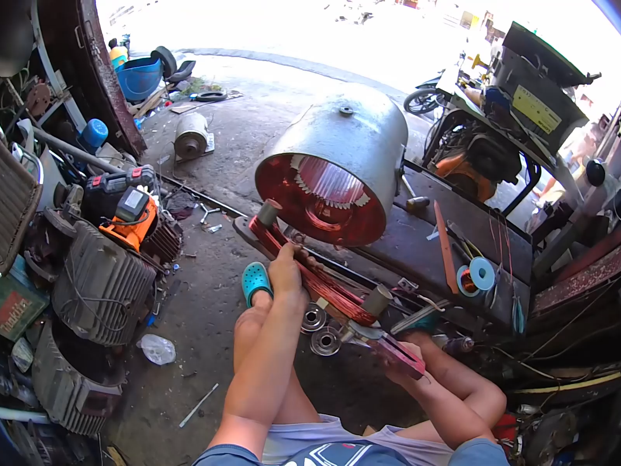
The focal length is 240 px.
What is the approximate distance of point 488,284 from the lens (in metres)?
0.533

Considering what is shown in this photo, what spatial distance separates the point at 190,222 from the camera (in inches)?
42.45

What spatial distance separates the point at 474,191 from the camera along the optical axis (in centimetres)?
89.7

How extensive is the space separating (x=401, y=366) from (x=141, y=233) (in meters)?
0.932

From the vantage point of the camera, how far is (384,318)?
0.927 meters

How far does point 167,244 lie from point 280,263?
2.512ft

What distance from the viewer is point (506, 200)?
1.209 m

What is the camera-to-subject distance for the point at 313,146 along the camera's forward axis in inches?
15.59

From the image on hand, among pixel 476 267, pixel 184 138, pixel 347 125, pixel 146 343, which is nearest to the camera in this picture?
pixel 347 125

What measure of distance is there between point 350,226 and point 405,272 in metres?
0.217

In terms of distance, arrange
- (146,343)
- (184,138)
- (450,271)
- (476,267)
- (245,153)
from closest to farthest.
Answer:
1. (476,267)
2. (450,271)
3. (146,343)
4. (184,138)
5. (245,153)

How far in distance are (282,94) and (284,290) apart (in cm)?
239.7

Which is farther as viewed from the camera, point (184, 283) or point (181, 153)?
point (181, 153)

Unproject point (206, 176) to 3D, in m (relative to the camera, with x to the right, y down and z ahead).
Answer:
(-0.602, -0.325, 1.257)

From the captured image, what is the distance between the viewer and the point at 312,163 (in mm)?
611

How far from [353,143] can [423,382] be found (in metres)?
0.509

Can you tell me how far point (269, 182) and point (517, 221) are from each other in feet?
5.154

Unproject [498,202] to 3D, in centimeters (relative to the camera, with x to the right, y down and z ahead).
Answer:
(122.0, -20.5, 119.0)

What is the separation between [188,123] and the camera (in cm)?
117.8

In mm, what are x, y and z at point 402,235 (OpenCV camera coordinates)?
(272, 5, 671)

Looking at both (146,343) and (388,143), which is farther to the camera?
(146,343)

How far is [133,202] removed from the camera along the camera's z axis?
0.675 metres

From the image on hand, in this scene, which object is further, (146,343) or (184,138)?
(184,138)
